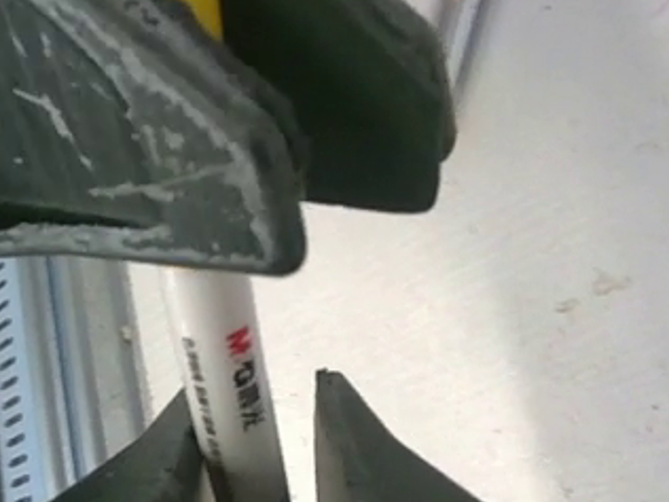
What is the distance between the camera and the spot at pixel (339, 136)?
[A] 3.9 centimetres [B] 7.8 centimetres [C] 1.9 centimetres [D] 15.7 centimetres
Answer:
[B]
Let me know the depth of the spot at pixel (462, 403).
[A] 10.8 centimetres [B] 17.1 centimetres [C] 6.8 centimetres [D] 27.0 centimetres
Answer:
[D]
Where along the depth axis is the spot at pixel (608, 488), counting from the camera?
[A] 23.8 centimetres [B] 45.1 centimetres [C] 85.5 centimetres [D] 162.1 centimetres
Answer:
[A]
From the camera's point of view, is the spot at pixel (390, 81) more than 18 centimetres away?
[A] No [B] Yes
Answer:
[A]
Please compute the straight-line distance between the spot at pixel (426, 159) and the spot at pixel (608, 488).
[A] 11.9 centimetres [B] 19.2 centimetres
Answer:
[B]
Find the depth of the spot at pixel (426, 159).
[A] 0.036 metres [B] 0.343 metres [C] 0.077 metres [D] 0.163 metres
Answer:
[C]
